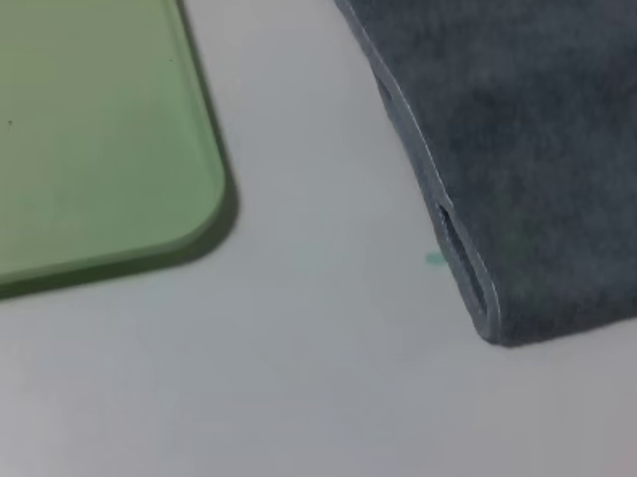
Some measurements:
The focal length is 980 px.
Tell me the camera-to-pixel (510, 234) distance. 41.3 cm, roughly.
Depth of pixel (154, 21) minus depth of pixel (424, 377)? 8.8 cm farther.
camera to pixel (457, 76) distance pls The camera is 44.9 cm from pixel (457, 76).
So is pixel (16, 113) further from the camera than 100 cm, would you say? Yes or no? No
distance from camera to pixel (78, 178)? Maybe 42.8 cm.
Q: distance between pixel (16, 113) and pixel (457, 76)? The distance is about 20.0 cm.
